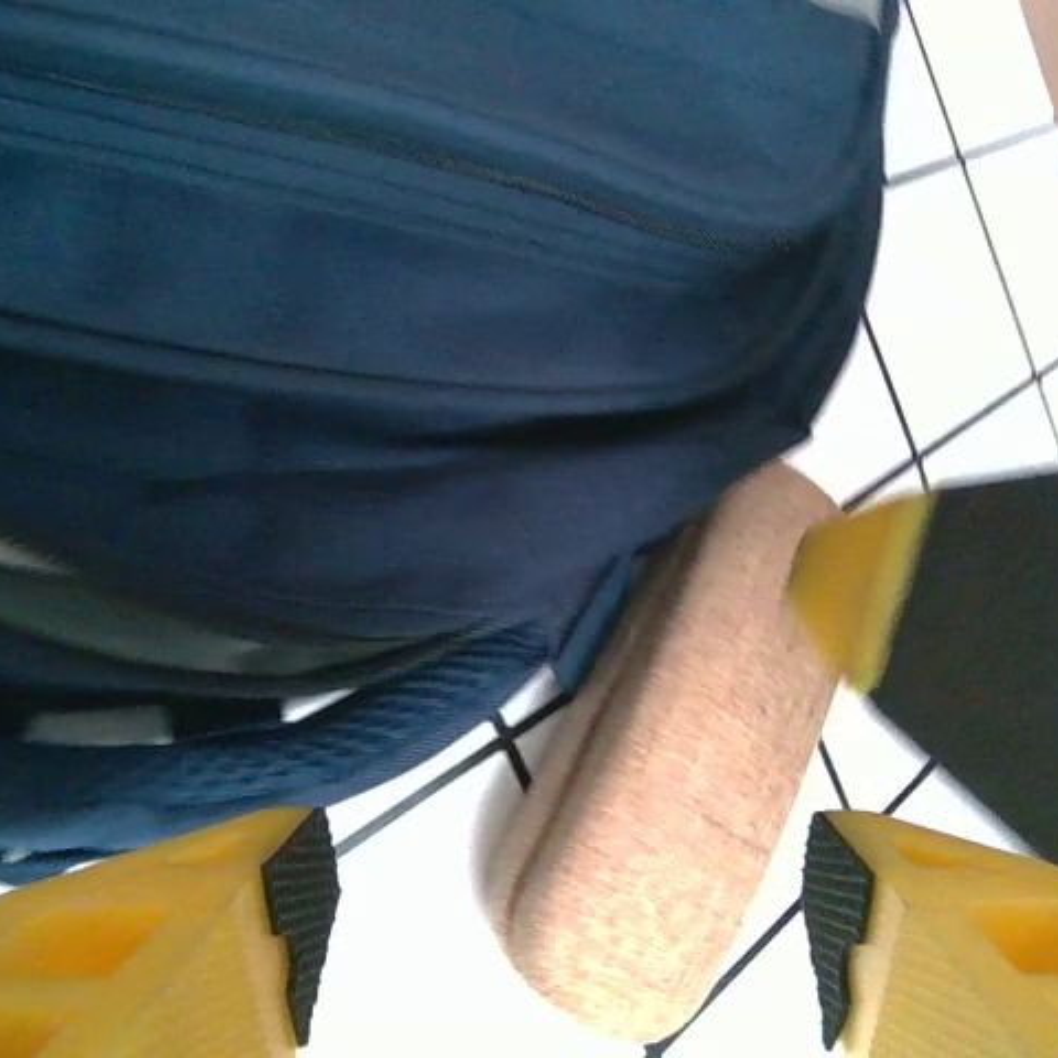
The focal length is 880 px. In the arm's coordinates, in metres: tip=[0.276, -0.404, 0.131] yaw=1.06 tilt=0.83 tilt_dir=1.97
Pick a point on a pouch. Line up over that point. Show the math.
Pouch: at (673, 816)
Where the gripper would land: (348, 785)
Gap right in the picture ~ 0.088 m
Gap up in the picture ~ -0.015 m
Picture right, in the arm's axes = (cos(yaw), sin(yaw)) = (cos(1.06), sin(1.06)) = (0.489, 0.872)
Picture up, in the arm's axes = (-sin(yaw), cos(yaw)) = (-0.872, 0.489)
Move = gap right * picture right + gap up * picture up = 0.088 * (0.489, 0.872) + (-0.015) * (-0.872, 0.489) = (0.056, 0.069) m
Target = tip + move = (0.276, -0.404) + (0.056, 0.069) = (0.332, -0.335) m
Length of the move = sqrt(0.056**2 + 0.069**2) = 0.089 m
Lined up before the move (within 0.02 m)? 0.089 >= 0.02, so no
